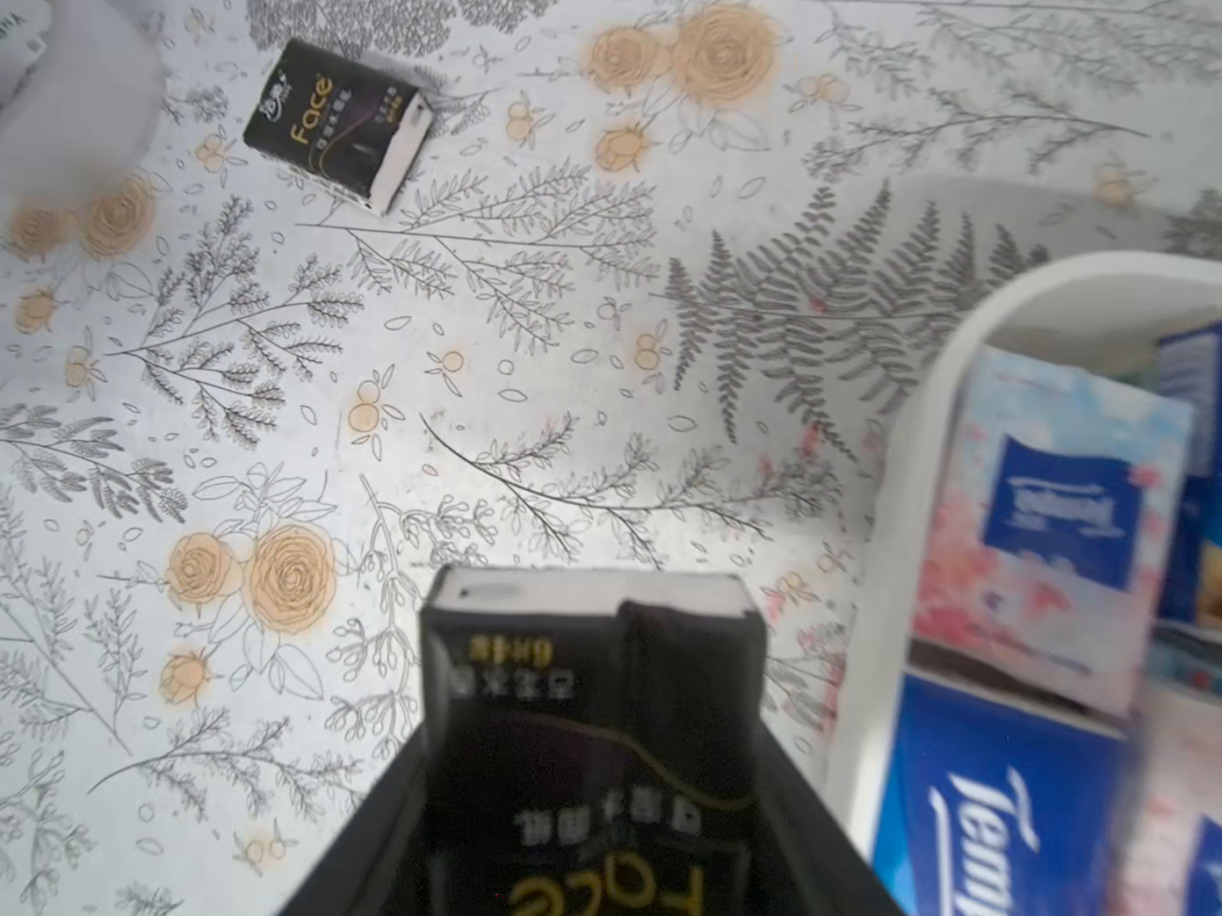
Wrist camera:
I'm curious how wide the black packet at (343, 120) is. Measure in centimeters.
about 4.6 cm
Work out which of the white storage box at (1092, 307) and the black packet at (343, 120) is closer to the camera.
the white storage box
Estimate the physical length of the black packet at (343, 120) from the picture. Measure in centimeters.
about 6.6 cm
